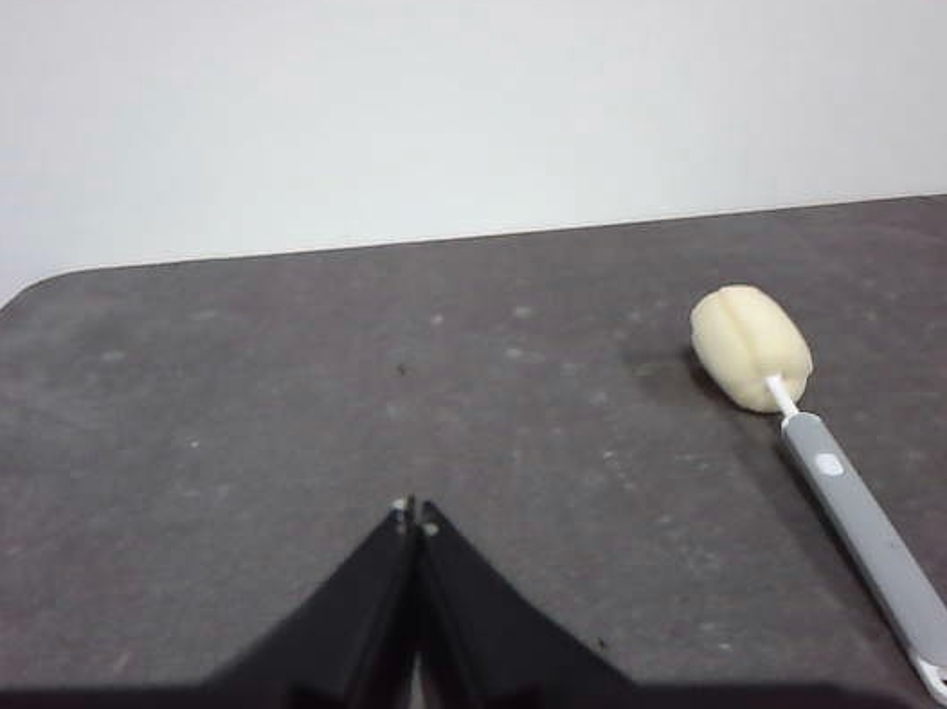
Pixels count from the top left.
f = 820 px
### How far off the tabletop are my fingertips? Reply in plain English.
The drop is 15.5 cm.

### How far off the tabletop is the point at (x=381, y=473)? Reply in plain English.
Its height is 0.0 cm.

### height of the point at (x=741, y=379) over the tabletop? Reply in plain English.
It's 1.9 cm up.

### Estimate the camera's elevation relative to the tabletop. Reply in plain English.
The camera is at 23.8 cm.

